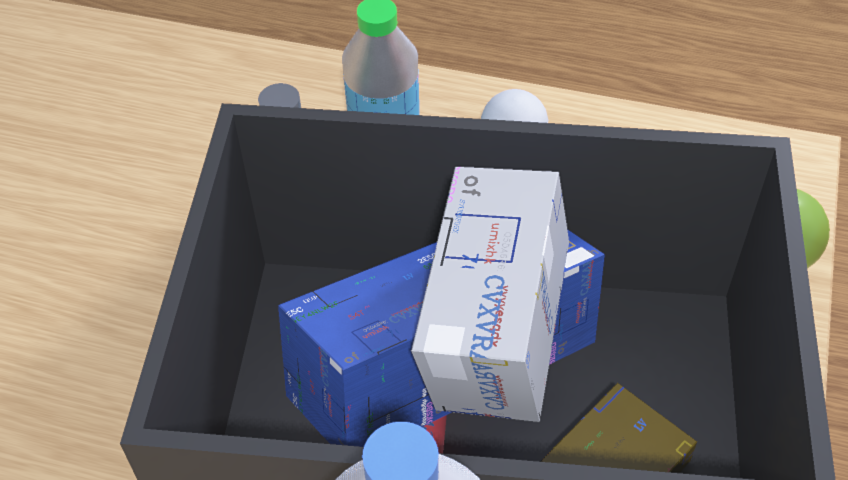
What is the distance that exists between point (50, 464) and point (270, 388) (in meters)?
0.161

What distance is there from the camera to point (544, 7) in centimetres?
209.1

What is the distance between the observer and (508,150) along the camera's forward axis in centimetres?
76.2

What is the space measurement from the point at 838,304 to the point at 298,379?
119.2cm

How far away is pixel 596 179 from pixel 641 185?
31 millimetres

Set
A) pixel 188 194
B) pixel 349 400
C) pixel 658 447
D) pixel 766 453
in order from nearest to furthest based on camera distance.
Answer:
pixel 349 400
pixel 766 453
pixel 658 447
pixel 188 194

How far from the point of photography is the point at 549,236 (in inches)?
25.62

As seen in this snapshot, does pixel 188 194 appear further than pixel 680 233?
Yes

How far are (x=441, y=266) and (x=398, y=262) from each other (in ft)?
0.265

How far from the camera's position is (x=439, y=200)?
811mm

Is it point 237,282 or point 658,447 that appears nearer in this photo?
point 658,447

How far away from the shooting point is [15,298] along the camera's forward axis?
88.0cm

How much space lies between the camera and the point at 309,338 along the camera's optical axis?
0.659 metres

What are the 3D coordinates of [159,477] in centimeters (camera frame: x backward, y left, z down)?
(-63.8, 15.0, 13.4)

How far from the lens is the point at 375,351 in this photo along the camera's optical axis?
64.6 centimetres

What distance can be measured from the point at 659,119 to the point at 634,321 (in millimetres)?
219

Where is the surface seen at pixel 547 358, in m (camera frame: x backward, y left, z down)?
(-0.674, -0.074, 0.071)

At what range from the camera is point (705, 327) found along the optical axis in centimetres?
84.8

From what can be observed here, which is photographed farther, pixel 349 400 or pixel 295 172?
pixel 295 172

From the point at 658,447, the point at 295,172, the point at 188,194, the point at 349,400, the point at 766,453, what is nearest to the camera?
the point at 349,400

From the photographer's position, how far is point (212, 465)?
61.9cm

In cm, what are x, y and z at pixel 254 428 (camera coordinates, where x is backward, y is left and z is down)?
(-80.2, 12.1, 13.4)

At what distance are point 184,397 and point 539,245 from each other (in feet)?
0.780
